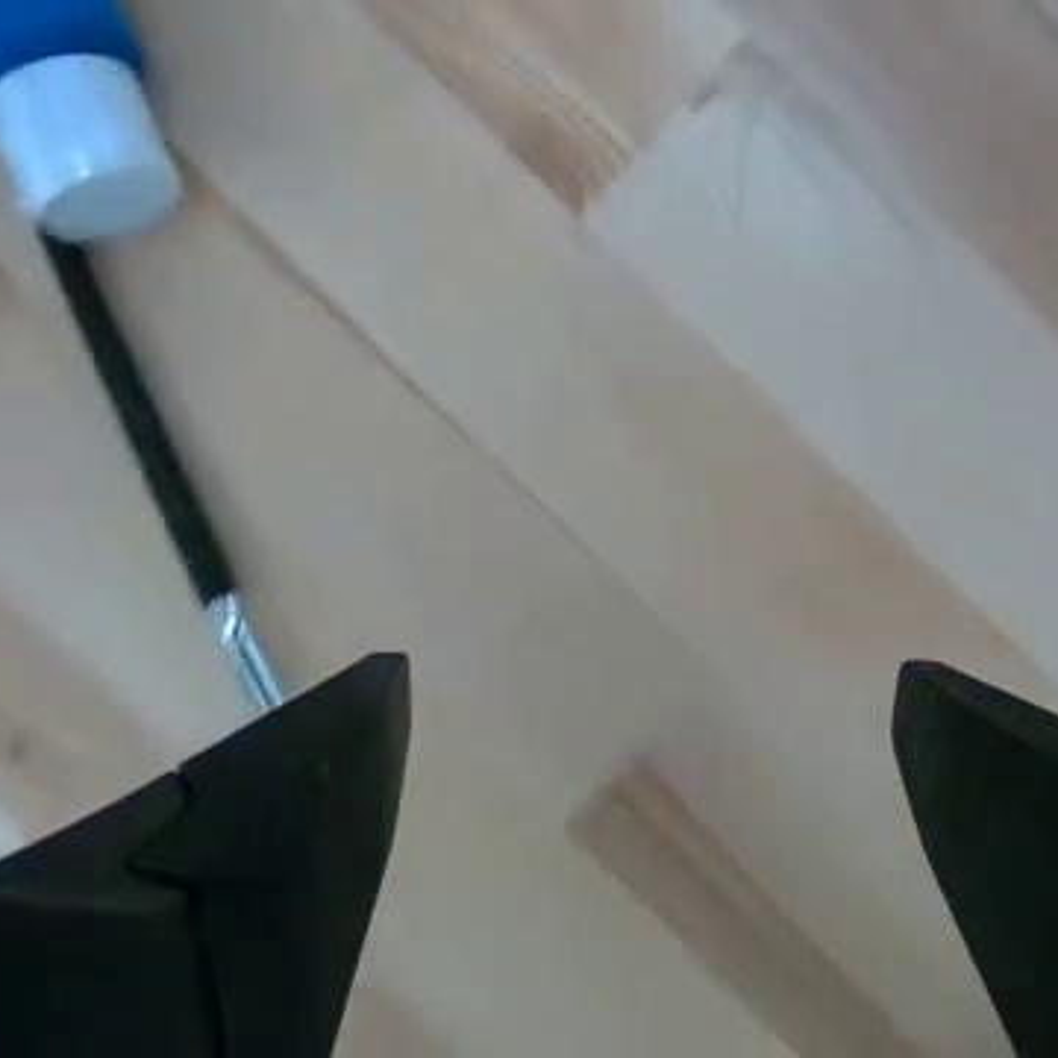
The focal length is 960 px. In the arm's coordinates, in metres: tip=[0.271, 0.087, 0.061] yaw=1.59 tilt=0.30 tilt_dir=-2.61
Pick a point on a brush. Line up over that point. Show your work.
Brush: pixel (154, 468)
Where the gripper would land: (682, 591)
Gap right in the picture ≈ -0.104 m
Gap up in the picture ≈ 0.023 m
Picture right, in the arm's axes = (cos(yaw), sin(yaw)) = (cos(1.59), sin(1.59)) = (-0.019, 1.000)
Picture up, in the arm's axes = (-sin(yaw), cos(yaw)) = (-1.000, -0.019)
Move = gap right × picture right + gap up × picture up = -0.104 × (-0.019, 1.000) + 0.023 × (-1.000, -0.019) = (-0.021, -0.104) m
New position = tip + move = (0.271, 0.087) + (-0.021, -0.104) = (0.250, -0.017) m
Length of the move = √((-0.021)² + (-0.104)²) = 0.106 m
Lined up before moving (within 0.02 m)? 0.106 ≥ 0.02, so no
